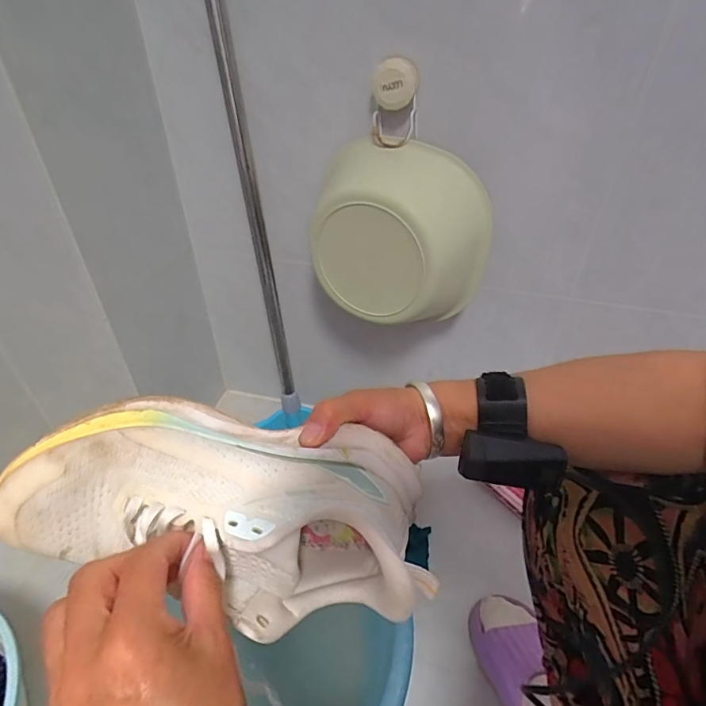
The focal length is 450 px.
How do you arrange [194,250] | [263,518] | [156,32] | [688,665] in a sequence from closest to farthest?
[263,518] < [688,665] < [156,32] < [194,250]

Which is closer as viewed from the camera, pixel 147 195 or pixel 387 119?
pixel 387 119

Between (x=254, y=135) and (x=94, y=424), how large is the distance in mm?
557

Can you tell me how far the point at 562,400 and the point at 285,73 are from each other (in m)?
0.591

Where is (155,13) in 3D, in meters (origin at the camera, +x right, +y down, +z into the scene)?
(-0.271, -0.465, 0.622)

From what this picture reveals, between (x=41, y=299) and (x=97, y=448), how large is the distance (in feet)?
1.725

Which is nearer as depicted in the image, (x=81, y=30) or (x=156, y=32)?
(x=81, y=30)

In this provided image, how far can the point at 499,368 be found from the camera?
33.23 inches

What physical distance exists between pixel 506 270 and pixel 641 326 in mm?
234

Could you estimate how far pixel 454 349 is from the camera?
83.4 centimetres

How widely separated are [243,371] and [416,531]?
1.615 feet

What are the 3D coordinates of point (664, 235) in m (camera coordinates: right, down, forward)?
(0.446, -0.169, 0.650)

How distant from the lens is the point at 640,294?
68.9 cm

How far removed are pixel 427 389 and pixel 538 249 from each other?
43.9 cm

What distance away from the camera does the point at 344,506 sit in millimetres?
257

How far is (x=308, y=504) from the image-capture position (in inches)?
9.84

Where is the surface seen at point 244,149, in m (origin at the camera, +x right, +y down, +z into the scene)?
(-0.153, -0.288, 0.642)

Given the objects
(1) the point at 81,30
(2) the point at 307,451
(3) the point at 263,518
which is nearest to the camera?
(3) the point at 263,518

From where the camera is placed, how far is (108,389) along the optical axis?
77.8 centimetres

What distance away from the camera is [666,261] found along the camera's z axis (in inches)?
25.98

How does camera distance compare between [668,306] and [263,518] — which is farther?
[668,306]

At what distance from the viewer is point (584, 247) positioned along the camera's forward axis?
0.682 meters

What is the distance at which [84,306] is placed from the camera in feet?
2.140
